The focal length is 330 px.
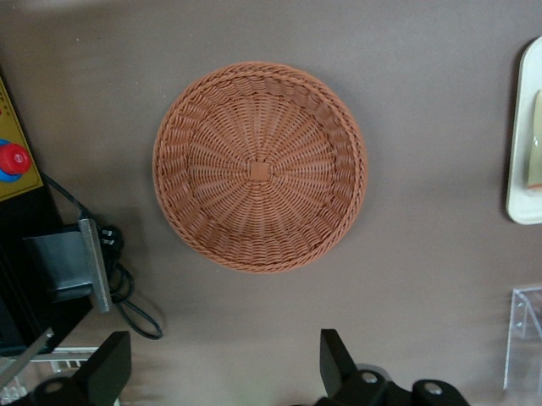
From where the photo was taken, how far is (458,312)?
57.1 cm

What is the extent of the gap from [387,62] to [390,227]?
245 mm

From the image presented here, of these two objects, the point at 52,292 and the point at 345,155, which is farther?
the point at 52,292

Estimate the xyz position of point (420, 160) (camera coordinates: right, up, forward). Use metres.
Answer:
(0.219, 0.070, 0.487)

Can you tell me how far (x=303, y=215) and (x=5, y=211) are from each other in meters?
0.412

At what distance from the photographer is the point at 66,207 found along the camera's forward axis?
534mm

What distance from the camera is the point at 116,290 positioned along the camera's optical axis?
0.567m

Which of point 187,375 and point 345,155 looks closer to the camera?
point 345,155

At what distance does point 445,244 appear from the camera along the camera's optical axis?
0.529 meters

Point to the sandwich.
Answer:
(534, 152)

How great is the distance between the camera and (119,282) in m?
0.572

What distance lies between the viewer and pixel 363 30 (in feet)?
1.424

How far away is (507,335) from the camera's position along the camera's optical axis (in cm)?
58.2

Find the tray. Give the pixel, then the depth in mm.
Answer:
[518,182], 486 mm

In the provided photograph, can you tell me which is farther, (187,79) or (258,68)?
(187,79)

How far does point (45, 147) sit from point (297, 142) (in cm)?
38.9

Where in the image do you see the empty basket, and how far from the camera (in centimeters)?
[261, 167], 48.4 centimeters

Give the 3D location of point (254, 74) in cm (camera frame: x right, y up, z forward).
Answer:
(-2.3, 16.4, 40.3)

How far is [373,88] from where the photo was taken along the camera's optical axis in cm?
45.7

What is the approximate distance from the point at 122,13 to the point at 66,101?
0.153 m
